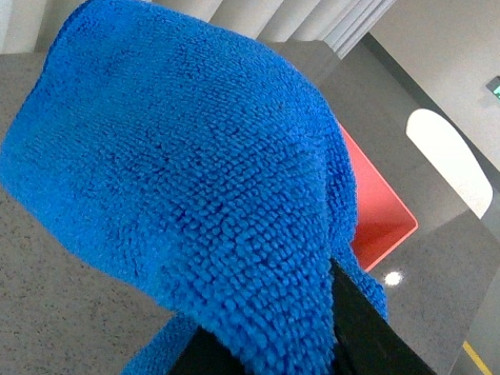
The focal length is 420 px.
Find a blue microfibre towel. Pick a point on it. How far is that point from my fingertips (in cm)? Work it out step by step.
Where the fingertips would meet: at (272, 243), depth ≈ 10.2 cm
Blue microfibre towel: at (168, 147), depth ≈ 9.0 cm
Ahead = object depth − fingertip depth = 9.0 − 10.2 = -1.2 cm
Right of the fingertips ≈ -2.3 cm
Down from the fingertips ≈ -2.3 cm
Straight-line distance = √(ahead² + right² + down²) = √((-1.2)² + (-2.3)² + (-2.3)²) = 3.5 cm
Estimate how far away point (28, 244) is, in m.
0.402
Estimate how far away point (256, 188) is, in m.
0.078
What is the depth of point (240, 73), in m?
0.113
